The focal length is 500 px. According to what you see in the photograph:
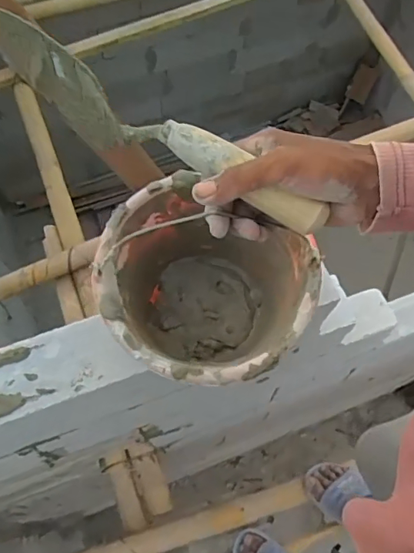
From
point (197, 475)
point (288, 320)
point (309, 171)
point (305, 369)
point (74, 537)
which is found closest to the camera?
point (309, 171)

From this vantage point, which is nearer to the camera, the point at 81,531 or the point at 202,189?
the point at 202,189

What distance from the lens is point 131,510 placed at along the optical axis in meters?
1.22

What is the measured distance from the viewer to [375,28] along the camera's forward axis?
1.91 m

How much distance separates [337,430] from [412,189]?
2593 millimetres

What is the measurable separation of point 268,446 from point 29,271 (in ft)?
5.82

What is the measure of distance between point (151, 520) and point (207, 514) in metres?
0.13

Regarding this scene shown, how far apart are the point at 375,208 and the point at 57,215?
4.476ft

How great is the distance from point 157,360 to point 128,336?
0.04 m

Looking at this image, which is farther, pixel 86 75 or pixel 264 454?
pixel 264 454

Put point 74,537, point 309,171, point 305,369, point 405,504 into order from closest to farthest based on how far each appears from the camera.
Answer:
1. point 309,171
2. point 405,504
3. point 305,369
4. point 74,537

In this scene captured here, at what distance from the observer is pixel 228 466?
8.835 ft

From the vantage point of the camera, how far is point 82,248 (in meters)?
1.46

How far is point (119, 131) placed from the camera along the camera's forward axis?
375 millimetres

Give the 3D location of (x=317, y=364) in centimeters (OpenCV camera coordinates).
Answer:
(27.9, 22.2, 129.1)

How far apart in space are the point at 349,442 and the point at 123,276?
2419 millimetres

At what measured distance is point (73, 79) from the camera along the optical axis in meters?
0.37

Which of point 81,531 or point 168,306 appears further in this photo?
point 81,531

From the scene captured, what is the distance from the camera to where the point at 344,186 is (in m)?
0.36

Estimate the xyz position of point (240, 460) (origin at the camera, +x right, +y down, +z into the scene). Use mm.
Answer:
(175, 962, 2690)

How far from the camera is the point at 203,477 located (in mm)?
2673

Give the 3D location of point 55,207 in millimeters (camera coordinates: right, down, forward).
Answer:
(-487, -221, 1601)

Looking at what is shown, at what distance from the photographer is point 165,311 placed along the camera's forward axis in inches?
27.43
